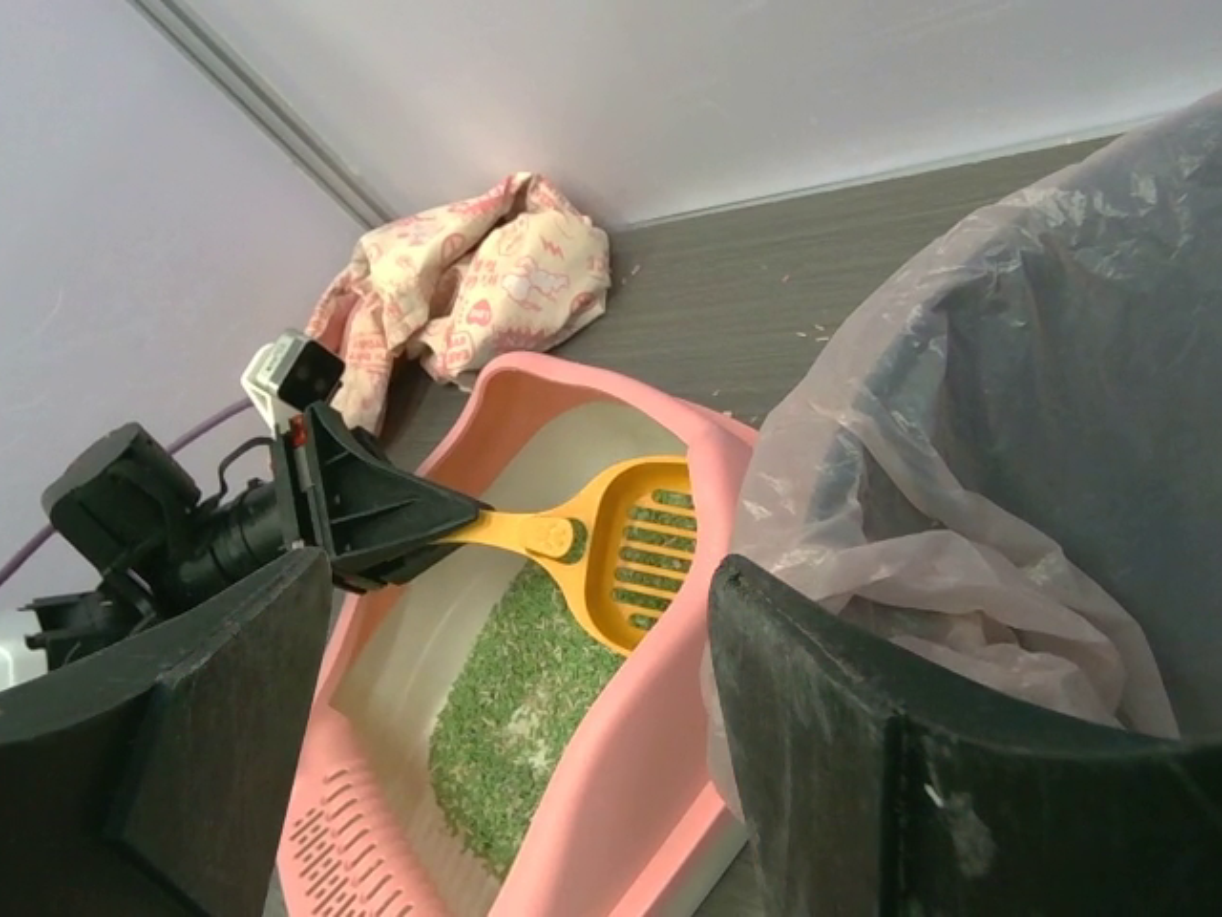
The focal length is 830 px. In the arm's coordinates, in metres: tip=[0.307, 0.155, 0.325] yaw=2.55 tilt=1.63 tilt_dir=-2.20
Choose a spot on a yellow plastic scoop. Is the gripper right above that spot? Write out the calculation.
Yellow plastic scoop: at (610, 543)
Spot straight below the gripper: below the picture
Error right in the picture ~ -0.087 m
Error up in the picture ~ 0.173 m
Picture right, in the arm's axes = (cos(yaw), sin(yaw)) = (cos(2.55), sin(2.55)) = (-0.830, 0.558)
Picture up, in the arm's axes = (-sin(yaw), cos(yaw)) = (-0.558, -0.830)
Move = error right * picture right + error up * picture up = -0.087 * (-0.830, 0.558) + 0.173 * (-0.558, -0.830) = (-0.024, -0.192) m
New position = tip + move = (0.307, 0.155) + (-0.024, -0.192) = (0.283, -0.037) m
Distance to move = sqrt((-0.024)**2 + (-0.192)**2) = 0.193 m
Lined up (within 0.02 m)? 0.193 >= 0.02, so no
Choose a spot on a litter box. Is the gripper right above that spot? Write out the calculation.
Litter box: at (632, 841)
Spot straight below the gripper: below the picture
Error right in the picture ~ -0.089 m
Error up in the picture ~ 0.026 m
Picture right, in the arm's axes = (cos(yaw), sin(yaw)) = (cos(2.55), sin(2.55)) = (-0.830, 0.558)
Picture up, in the arm's axes = (-sin(yaw), cos(yaw)) = (-0.558, -0.830)
Move = error right * picture right + error up * picture up = -0.089 * (-0.830, 0.558) + 0.026 * (-0.558, -0.830) = (0.059, -0.071) m
New position = tip + move = (0.307, 0.155) + (0.059, -0.071) = (0.366, 0.084) m
Distance to move = sqrt(0.059**2 + (-0.071)**2) = 0.092 m
Lined up (within 0.02 m)? 0.092 >= 0.02, so no
